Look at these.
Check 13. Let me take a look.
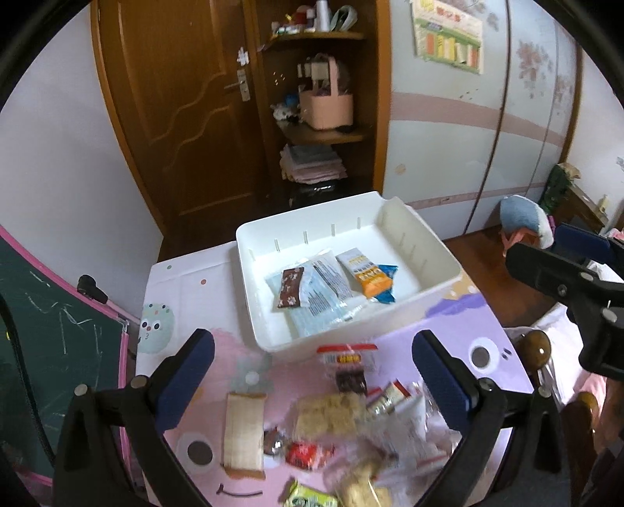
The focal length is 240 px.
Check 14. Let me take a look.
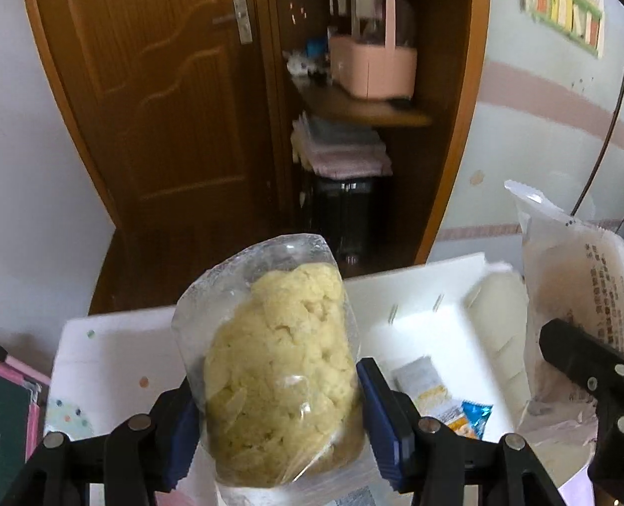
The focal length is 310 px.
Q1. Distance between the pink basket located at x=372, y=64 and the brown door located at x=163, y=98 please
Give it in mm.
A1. approx 816 mm

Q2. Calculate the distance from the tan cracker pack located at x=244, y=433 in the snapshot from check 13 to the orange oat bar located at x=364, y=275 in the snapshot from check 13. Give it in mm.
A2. Straight line: 302 mm.

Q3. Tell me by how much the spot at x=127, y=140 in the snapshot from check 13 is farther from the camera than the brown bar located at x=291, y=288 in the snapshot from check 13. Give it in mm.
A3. About 582 mm.

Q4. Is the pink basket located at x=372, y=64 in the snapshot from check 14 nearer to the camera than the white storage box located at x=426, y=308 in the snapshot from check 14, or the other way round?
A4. The nearer one is the white storage box.

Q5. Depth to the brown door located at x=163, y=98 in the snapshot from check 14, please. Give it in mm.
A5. Looks like 993 mm.

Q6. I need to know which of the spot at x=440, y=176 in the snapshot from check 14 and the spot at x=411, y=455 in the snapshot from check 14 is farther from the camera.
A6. The spot at x=440, y=176 in the snapshot from check 14 sits farther back.

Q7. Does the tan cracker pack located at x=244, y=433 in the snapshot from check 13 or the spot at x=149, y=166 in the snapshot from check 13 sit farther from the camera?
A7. The spot at x=149, y=166 in the snapshot from check 13, by depth.

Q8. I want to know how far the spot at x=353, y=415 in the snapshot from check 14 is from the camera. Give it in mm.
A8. Estimated at 91 mm.

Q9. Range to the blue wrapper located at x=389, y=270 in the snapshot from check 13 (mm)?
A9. About 408 mm from the camera.

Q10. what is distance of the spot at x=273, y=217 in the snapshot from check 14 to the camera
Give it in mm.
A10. It's 1444 mm away.

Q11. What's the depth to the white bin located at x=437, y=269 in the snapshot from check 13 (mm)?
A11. It's about 369 mm away.

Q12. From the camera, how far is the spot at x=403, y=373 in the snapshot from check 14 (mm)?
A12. 273 mm or so.

